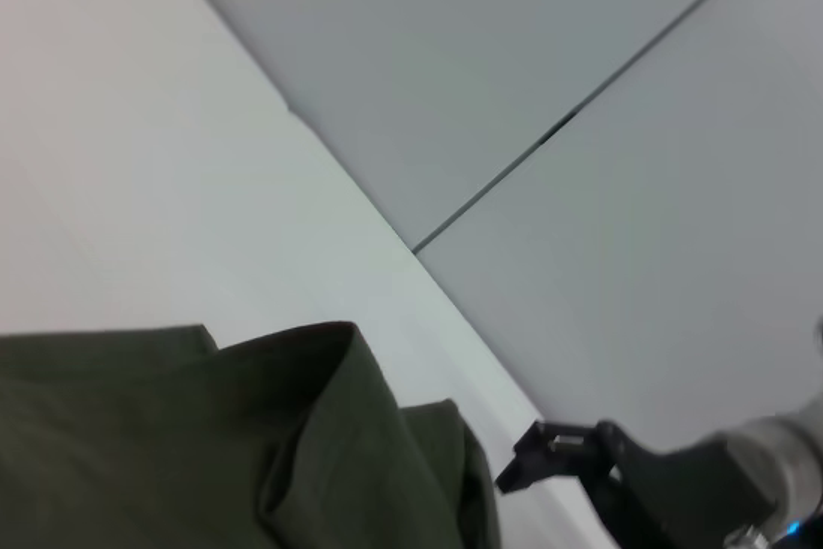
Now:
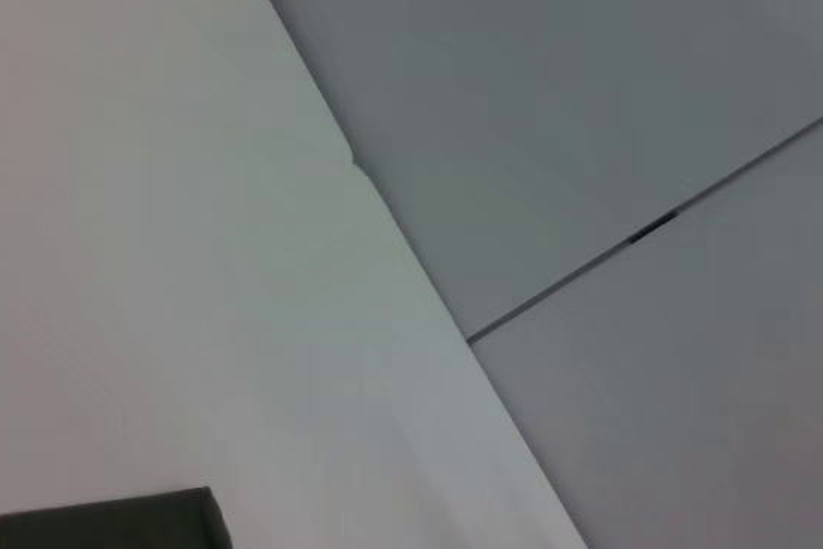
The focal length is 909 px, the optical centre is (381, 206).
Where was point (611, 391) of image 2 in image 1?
[540, 273]
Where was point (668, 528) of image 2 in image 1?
[604, 382]
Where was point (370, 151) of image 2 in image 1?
[303, 100]
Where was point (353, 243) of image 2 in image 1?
[298, 172]
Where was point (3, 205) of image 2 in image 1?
[5, 125]
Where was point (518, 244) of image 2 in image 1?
[444, 161]
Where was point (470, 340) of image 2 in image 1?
[415, 250]
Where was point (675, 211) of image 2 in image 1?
[575, 110]
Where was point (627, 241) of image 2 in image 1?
[537, 142]
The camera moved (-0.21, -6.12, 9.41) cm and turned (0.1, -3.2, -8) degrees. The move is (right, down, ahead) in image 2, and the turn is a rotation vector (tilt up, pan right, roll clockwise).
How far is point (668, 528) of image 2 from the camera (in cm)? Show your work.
Match in image 1: (604, 382)
Lens distortion: small
With the camera's turn undone = (604, 382) rotated by (-0.1, 3.2, 8) degrees = (631, 420)
Parallax in y = 420 - 528 = -108 px
Pixels from centre = 420 - 206 = 214 px
Depth = (focal length · move down - pixels from centre · move ahead) / parallax = (909 · (-6.12) - 214 · 9.41) / (-108) = (-5563.08 - 2013.74) / (-108) = -7576.82 / (-108) = 70.2 cm
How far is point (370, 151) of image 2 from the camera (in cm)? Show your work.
Match in image 1: (303, 100)
Lens distortion: small
With the camera's turn undone = (303, 100) rotated by (-0.1, 3.2, 8) degrees = (369, 96)
Parallax in y = 96 - 151 = -55 px
Pixels from centre = 96 - 206 = -110 px
Depth = (focal length · move down - pixels from centre · move ahead) / parallax = (909 · (-6.12) - (-110) · 9.41) / (-55) = (-5563.08 - (-1035.1)) / (-55) = -4527.98 / (-55) = 82.3 cm
